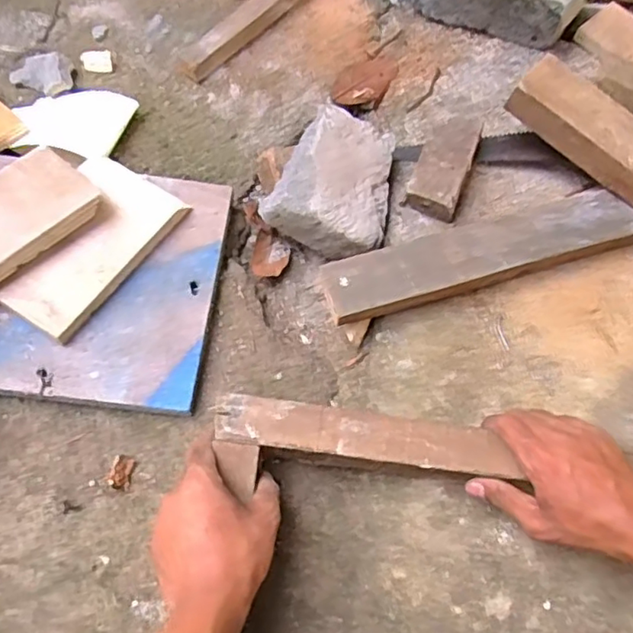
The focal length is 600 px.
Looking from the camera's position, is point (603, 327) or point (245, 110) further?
point (245, 110)

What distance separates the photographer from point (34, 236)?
541 millimetres

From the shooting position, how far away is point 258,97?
71.0cm

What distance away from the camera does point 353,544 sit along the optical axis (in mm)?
513

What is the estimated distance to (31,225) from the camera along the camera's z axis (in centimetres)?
54.6

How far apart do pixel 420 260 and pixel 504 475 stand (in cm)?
21.4

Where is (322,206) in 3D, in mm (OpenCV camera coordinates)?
(6, -108, 588)

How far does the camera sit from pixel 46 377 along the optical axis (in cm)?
53.0

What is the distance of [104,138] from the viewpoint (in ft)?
2.12

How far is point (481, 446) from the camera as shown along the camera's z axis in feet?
1.58

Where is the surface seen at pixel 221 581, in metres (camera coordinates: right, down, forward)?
(-0.059, 0.166, 0.375)

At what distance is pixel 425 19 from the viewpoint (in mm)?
765

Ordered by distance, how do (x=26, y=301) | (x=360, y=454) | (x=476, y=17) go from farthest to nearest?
(x=476, y=17) > (x=26, y=301) > (x=360, y=454)

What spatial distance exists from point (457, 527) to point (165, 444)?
0.874 feet

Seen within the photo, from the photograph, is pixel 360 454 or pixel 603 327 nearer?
pixel 360 454

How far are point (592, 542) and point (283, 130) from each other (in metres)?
0.52

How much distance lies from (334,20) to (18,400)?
1.921 feet

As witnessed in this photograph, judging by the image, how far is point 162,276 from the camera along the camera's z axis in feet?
1.90

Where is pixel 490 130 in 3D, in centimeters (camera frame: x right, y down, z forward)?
(20.3, -21.6, 69.8)

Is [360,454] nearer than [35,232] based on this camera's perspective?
Yes

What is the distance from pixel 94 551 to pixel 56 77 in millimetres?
508

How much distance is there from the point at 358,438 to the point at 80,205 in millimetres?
333

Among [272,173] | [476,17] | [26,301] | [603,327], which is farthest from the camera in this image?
[476,17]
